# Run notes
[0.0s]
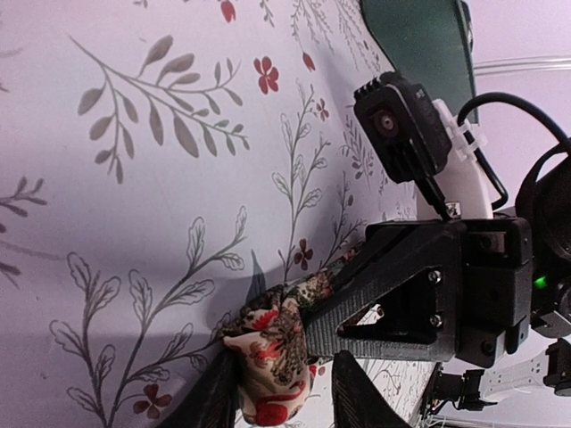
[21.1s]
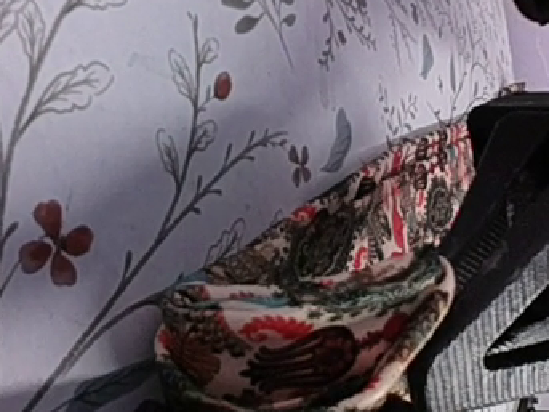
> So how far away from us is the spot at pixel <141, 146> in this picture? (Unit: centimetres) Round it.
Around 10 cm.
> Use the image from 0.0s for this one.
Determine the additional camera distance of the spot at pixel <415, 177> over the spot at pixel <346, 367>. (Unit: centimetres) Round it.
The spot at pixel <415, 177> is 6 cm farther back.
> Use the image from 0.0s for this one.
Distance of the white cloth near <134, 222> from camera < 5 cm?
nope
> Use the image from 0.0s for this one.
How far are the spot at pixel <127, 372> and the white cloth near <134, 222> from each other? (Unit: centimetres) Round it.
It comes to 4 cm.
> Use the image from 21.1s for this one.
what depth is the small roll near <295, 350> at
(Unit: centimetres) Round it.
I'd say 8 cm.
